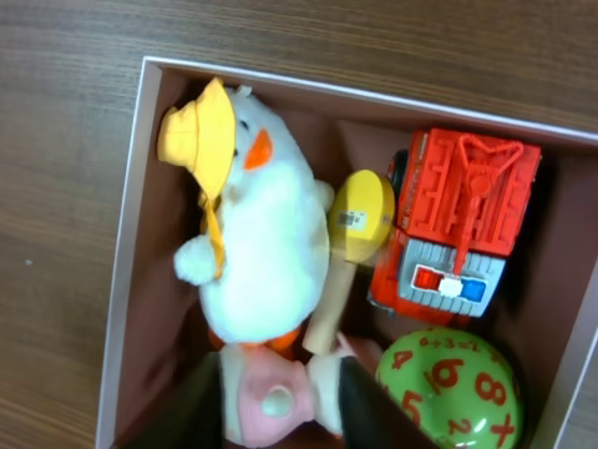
(1) Tool tip moves 60 mm along its heading. Still short of the toy truck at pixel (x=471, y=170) afterwards?
(A) No (B) Yes
Solution: B
(2) Hey, is the hand aimed at the green ball to within about 50 mm?
(A) Yes (B) No
Solution: B
(3) Quick one: lateral offset from the jaws to the toy truck?
(A) 71 mm to the left (B) 71 mm to the right
Solution: B
